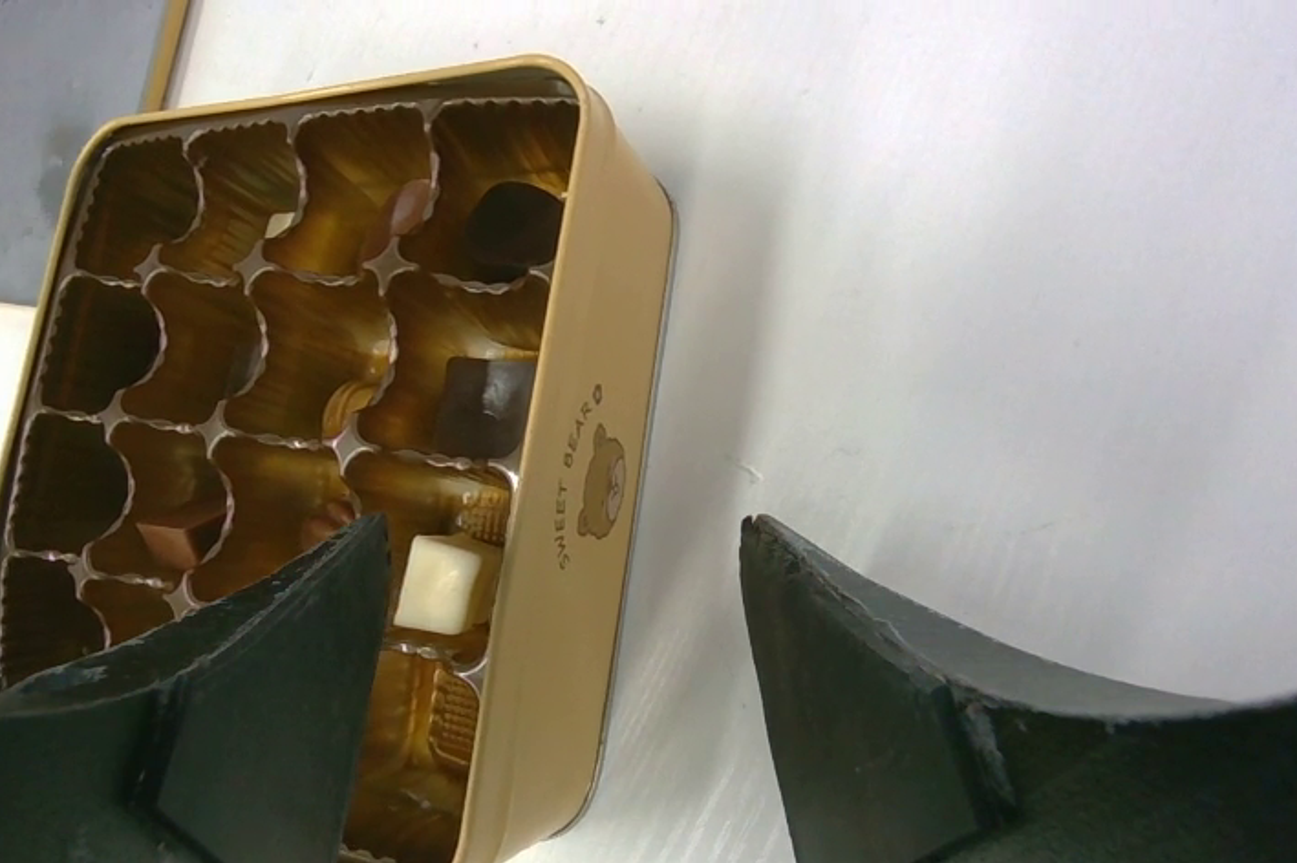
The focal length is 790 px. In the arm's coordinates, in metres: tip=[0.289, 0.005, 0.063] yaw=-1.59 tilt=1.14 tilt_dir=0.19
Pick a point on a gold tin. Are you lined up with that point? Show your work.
Gold tin: at (189, 245)
Where the gripper would land, going straight down: (658, 550)
Error right in the picture ≈ -0.130 m
Error up in the picture ≈ 0.091 m
Picture right, in the arm's axes = (cos(yaw), sin(yaw)) = (cos(-1.59), sin(-1.59)) = (-0.019, -1.000)
Picture up, in the arm's axes = (-sin(yaw), cos(yaw)) = (1.000, -0.019)
Move = error right · picture right + error up · picture up = -0.130 · (-0.019, -1.000) + 0.091 · (1.000, -0.019) = (0.093, 0.128) m
Goal = tip + move = (0.289, 0.005) + (0.093, 0.128) = (0.382, 0.133) m
Length of the move = √(0.093² + 0.128²) = 0.158 m
Lined up (within 0.02 m)? 0.158 ≥ 0.02, so no
